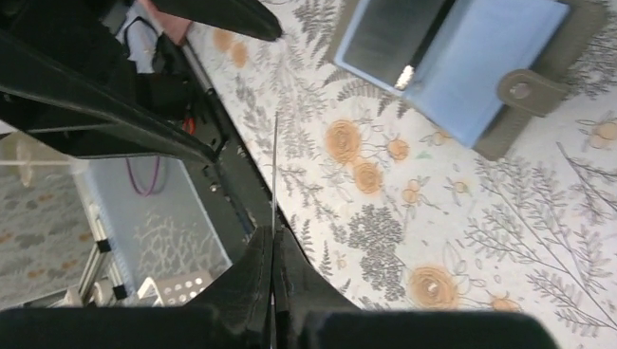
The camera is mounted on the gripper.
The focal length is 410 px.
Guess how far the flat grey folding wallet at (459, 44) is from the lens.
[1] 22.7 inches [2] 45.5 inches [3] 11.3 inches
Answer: 3
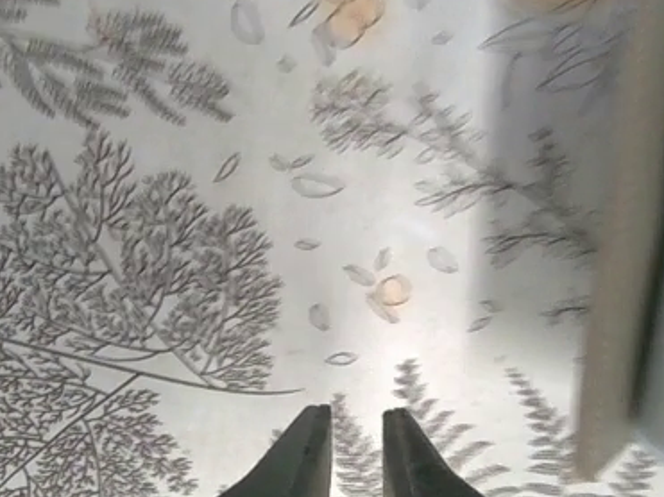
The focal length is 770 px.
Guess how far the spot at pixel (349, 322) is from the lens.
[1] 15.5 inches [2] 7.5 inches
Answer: 2
